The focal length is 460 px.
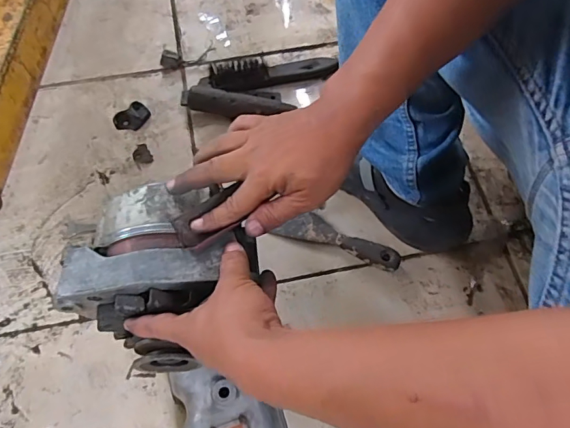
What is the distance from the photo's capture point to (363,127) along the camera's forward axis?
34.9 centimetres

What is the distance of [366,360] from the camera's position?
0.767 feet

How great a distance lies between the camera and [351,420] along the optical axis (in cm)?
23.1

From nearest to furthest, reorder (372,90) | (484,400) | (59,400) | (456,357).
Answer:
(484,400) → (456,357) → (372,90) → (59,400)

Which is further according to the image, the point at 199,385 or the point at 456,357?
the point at 199,385

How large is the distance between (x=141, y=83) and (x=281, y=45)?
25.0cm

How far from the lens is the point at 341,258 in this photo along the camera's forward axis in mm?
633

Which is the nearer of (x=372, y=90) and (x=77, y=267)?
(x=372, y=90)

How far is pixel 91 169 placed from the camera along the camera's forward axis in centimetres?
68.8

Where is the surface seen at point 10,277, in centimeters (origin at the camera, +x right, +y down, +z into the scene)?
(-36.5, 8.5, 60.8)

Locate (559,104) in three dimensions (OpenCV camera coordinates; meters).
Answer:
(0.203, -0.080, 0.337)

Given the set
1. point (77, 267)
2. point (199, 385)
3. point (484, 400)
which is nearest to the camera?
point (484, 400)

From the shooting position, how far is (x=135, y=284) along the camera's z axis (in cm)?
37.3

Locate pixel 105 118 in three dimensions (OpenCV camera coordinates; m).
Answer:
(-0.286, -0.152, 0.729)

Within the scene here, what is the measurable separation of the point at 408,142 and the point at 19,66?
1.609ft

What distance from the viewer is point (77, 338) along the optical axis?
57.6 cm

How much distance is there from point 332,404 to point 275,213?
7.06 inches

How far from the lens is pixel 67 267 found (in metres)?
0.402

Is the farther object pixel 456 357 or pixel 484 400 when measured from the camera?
pixel 456 357

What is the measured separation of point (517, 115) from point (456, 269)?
1.006 ft

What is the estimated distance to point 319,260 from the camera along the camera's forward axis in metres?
0.632

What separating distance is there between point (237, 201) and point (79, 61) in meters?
0.557

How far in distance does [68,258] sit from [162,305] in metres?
0.100
